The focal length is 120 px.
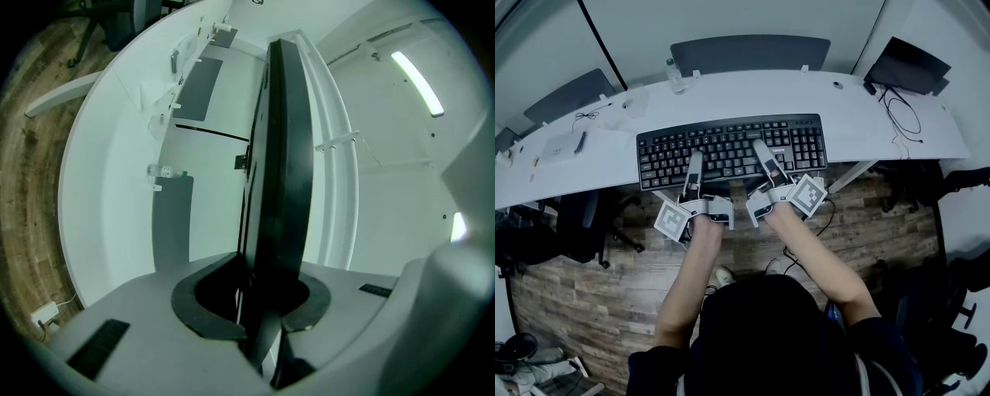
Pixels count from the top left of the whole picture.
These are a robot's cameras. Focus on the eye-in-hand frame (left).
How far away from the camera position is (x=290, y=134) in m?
0.056

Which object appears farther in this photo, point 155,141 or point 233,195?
point 233,195

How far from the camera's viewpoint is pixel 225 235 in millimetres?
1136

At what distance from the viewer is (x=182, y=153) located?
999mm

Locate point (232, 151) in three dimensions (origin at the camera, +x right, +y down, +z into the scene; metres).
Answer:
(-0.166, -0.487, 1.195)

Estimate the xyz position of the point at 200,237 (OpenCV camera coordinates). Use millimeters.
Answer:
(-455, 390, 1048)

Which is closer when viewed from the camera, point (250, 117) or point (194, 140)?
point (194, 140)

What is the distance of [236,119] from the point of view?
48.05 inches

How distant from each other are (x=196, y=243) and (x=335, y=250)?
1297 mm

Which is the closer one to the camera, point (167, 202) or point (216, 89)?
point (167, 202)

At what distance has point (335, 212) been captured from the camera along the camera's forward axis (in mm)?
914

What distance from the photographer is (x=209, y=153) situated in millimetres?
1103

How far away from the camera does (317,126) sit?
3.665 feet

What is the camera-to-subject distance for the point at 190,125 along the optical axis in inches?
40.33

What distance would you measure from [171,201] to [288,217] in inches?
32.38

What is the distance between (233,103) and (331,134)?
116.1cm

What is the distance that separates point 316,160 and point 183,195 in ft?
4.182

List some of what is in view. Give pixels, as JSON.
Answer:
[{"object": "keyboard", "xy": [282, 154]}]
